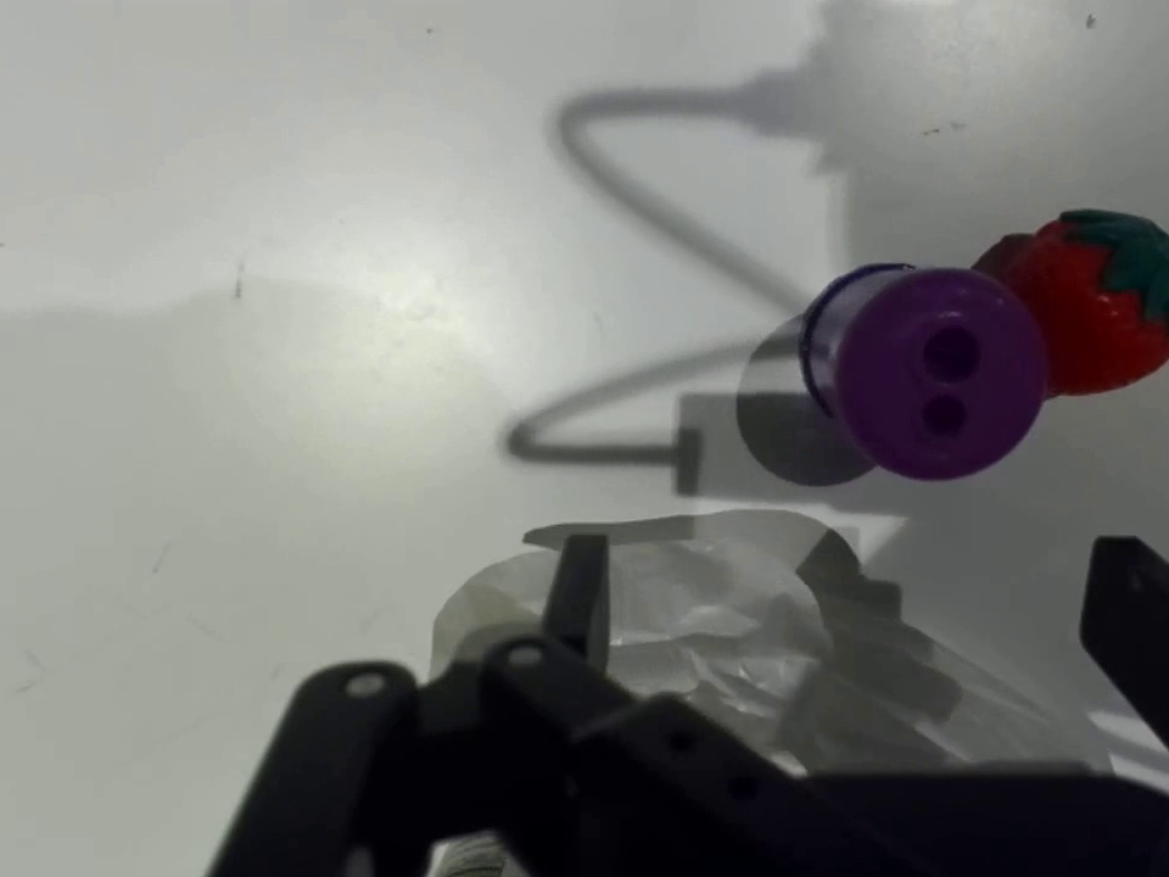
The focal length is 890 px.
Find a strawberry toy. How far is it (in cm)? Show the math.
Location: (1098, 312)
Edges: (1067, 212), (1143, 378)
Span in the image = sqrt((1143 - 1067)^2 + (378 - 212)^2) = 183 px
True span: about 4.3 cm
Distance from the camera = focal length * true span / span in the image = 890 * 4.3 / 183 = 20.9 cm
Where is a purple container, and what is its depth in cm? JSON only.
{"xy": [943, 376], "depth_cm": 18.5}
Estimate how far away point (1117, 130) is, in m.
0.23
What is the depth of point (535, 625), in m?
0.22
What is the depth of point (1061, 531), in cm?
25.6
